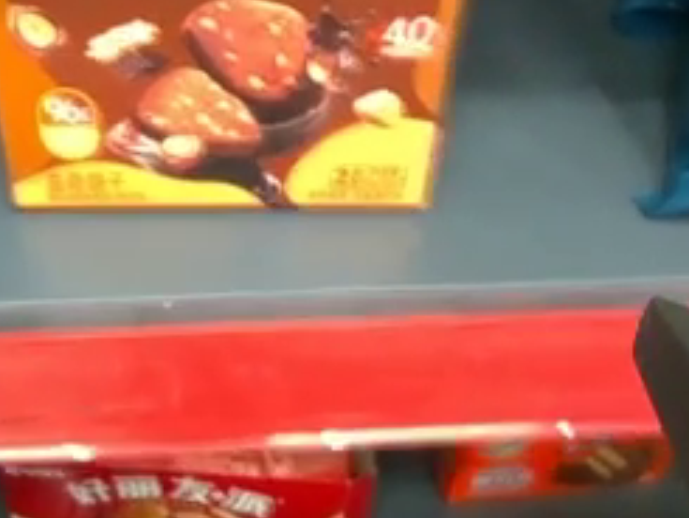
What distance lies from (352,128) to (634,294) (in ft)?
0.33

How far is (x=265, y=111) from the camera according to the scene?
28.0 centimetres

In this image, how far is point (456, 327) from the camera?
0.908 feet

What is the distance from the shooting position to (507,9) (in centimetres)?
41.8

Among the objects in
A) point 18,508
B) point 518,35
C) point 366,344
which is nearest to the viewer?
point 366,344

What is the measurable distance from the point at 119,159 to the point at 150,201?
2.0 cm

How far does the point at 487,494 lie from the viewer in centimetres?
68.5

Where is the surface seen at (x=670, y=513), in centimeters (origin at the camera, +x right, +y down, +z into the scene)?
(23.4, 18.6, 68.2)

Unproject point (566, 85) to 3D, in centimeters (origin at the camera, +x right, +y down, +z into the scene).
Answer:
(8.4, -6.6, 37.6)

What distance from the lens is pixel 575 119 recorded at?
36.0 centimetres

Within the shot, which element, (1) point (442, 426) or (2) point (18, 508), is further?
(2) point (18, 508)

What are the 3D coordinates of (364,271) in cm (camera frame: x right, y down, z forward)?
(0.5, 0.4, 28.8)

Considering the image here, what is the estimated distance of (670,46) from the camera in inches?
16.01

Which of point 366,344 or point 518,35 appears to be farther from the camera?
point 518,35

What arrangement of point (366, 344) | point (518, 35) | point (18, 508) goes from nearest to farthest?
point (366, 344) < point (518, 35) < point (18, 508)

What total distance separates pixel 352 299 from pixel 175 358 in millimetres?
57

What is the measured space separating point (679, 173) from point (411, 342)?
0.379 ft

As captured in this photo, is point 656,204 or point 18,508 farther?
point 18,508

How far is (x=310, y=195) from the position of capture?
0.30 meters

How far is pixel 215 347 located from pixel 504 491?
47.0cm

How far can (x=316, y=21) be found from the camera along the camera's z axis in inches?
10.29

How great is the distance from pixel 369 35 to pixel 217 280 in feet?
0.27

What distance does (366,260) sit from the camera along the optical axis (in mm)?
292
